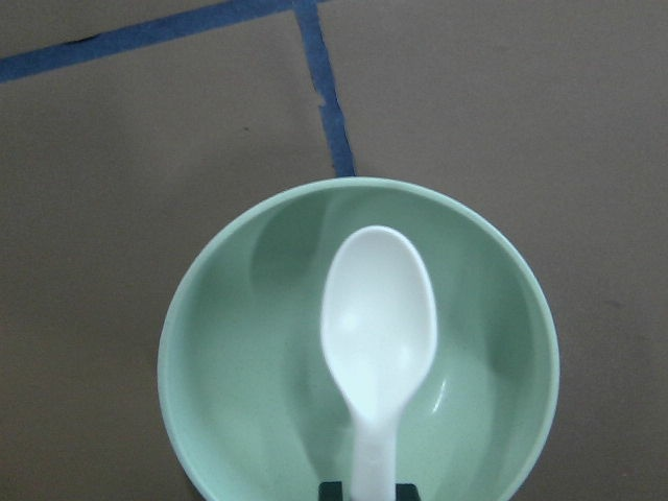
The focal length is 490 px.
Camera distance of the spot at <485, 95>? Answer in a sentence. The distance from the camera to the spot at <485, 95> is 209 millimetres.
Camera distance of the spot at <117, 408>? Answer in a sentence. The distance from the camera to the spot at <117, 408> is 217 millimetres.
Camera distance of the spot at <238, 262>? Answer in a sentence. The distance from the camera to the spot at <238, 262> is 180 millimetres.
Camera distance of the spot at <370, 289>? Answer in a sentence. The distance from the camera to the spot at <370, 289> is 155 millimetres.
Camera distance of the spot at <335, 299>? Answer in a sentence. The distance from the camera to the spot at <335, 299> is 154 millimetres.
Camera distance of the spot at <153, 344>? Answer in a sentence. The distance from the camera to the spot at <153, 344> is 215 millimetres.
